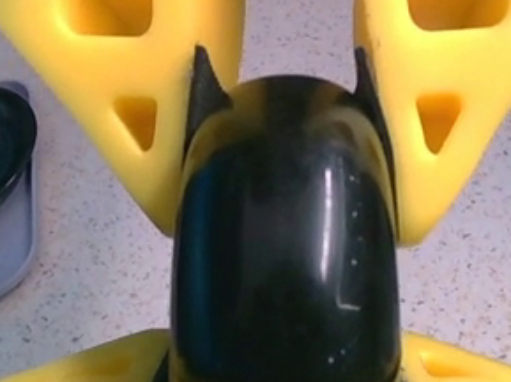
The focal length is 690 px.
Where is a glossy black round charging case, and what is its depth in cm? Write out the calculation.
Pixel: (285, 290)
Edges: (172, 294), (398, 294)
Span in pixels = 398 − 172 = 226 px
True span ≈ 2.1 cm
Distance from the camera = focal length × true span ÷ span in pixels = 690 × 2.1 ÷ 226 = 6.4 cm
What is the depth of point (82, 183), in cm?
50.4
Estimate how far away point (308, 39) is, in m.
0.583
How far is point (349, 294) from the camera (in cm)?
6.1
